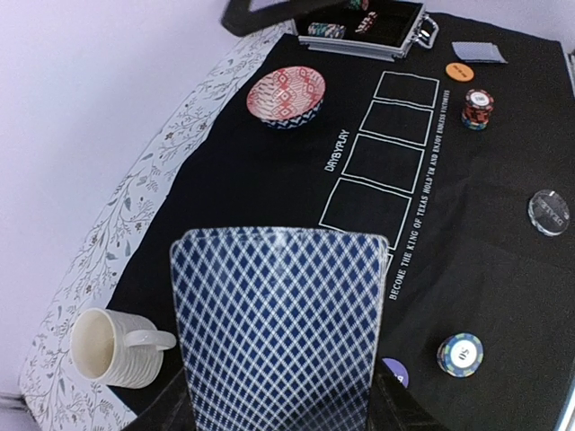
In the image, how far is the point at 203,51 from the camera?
0.574 metres

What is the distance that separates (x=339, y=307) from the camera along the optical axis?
73 mm

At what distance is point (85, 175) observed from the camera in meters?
0.453

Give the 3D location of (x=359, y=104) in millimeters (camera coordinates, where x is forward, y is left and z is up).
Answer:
(442, -115, 165)

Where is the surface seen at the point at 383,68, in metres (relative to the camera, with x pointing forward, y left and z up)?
(0.466, -0.167, 0.244)

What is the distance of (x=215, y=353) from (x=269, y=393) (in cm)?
1.9

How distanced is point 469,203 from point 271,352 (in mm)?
342

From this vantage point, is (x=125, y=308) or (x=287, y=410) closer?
(x=287, y=410)

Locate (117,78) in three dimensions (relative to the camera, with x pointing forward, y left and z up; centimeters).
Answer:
(43.9, 28.9, 22.9)

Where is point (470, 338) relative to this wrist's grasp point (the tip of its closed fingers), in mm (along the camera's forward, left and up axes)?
(140, -173, -66)

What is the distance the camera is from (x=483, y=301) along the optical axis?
272 mm

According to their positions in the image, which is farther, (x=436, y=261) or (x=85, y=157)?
(x=85, y=157)

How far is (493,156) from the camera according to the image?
0.341m

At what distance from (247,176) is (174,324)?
0.227 metres

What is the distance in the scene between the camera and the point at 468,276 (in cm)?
29.0

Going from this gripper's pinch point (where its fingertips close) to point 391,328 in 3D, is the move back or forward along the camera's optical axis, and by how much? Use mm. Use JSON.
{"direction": "forward", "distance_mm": 197}

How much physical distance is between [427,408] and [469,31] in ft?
2.108

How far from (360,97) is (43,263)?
1.994ft

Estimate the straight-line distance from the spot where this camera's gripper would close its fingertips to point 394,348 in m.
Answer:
0.236

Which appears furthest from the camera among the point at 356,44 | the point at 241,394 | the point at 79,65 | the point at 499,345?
the point at 356,44

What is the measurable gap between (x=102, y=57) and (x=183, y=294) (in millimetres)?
510

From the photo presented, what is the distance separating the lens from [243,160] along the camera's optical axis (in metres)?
0.449

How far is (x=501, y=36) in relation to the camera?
0.439 meters

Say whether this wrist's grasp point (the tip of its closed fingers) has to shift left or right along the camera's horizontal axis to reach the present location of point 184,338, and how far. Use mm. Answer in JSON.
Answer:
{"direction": "left", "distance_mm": 26}

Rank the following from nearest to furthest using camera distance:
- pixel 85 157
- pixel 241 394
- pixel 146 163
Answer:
pixel 241 394
pixel 85 157
pixel 146 163

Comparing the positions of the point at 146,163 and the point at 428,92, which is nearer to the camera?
the point at 428,92

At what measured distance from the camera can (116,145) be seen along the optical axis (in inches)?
19.21
